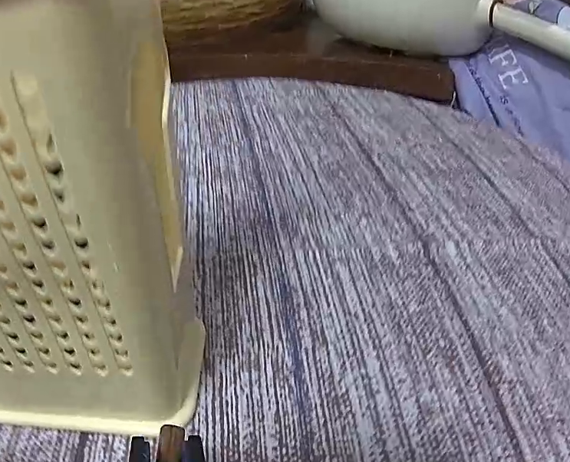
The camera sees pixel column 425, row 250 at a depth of 25.2 centimetres.
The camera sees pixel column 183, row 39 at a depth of 65.1 centimetres.
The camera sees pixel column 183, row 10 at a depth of 61.3 centimetres.
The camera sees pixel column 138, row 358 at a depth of 13.4 centimetres.
